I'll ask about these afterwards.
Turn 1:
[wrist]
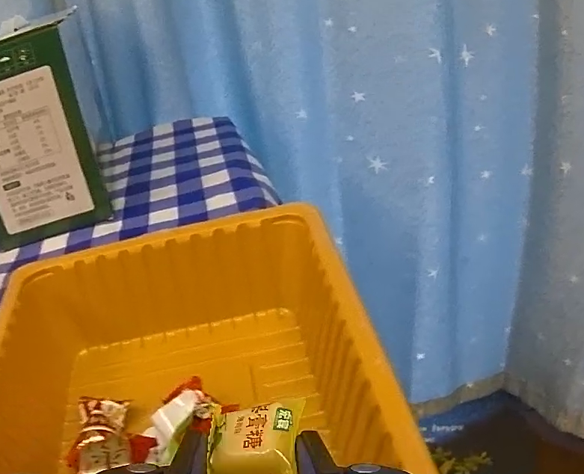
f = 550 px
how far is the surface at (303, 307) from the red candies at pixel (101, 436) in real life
15.0 cm

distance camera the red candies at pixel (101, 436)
25.7 cm

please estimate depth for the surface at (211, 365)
34.4 cm

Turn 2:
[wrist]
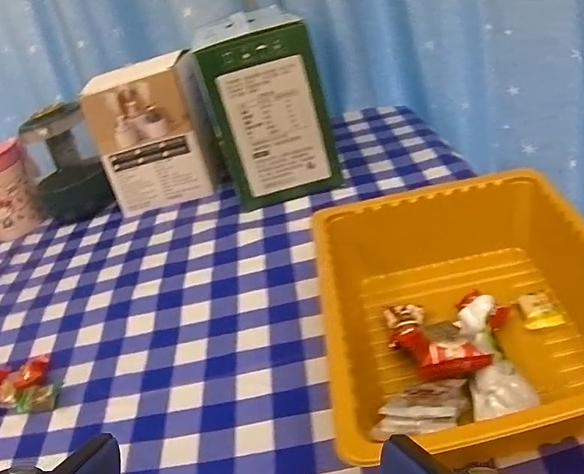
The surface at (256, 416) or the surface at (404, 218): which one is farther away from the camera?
the surface at (404, 218)

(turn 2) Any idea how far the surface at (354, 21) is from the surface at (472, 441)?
72.6 cm

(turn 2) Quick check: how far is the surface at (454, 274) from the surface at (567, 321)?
11.2 cm

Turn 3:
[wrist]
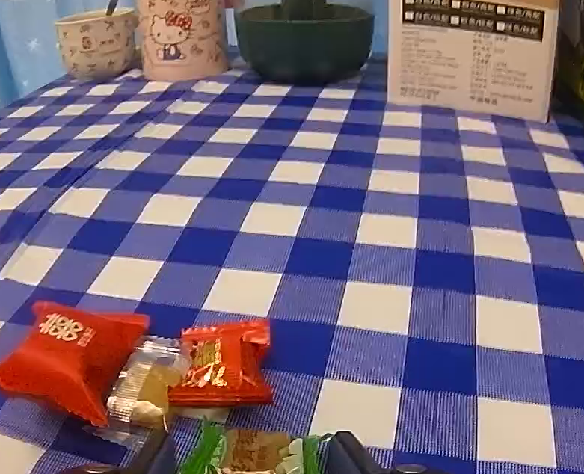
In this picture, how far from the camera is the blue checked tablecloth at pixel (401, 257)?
25.0 cm

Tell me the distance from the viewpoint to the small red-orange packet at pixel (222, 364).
17.5 cm

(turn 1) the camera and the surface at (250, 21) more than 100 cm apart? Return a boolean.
false

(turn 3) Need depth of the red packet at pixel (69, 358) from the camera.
16.9 cm

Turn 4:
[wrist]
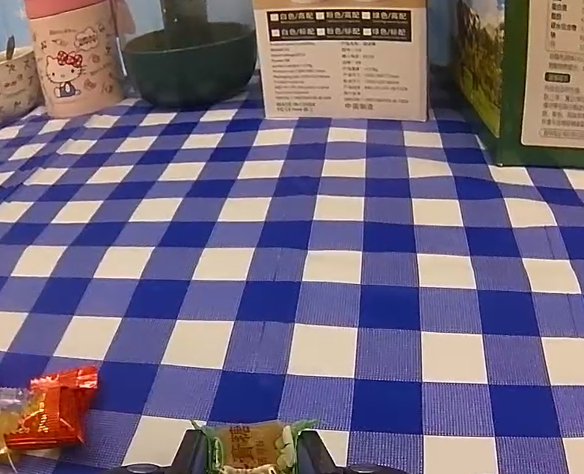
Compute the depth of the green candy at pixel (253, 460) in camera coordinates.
12.8 cm

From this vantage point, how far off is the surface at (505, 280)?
26.1 cm

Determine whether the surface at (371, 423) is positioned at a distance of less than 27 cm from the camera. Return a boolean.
true

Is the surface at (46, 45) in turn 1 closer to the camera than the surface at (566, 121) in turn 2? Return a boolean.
true

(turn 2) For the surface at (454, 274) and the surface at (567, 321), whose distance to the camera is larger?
the surface at (454, 274)

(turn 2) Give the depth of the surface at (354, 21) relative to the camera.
83.7 cm

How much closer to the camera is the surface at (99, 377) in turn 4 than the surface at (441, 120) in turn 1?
57.5 cm

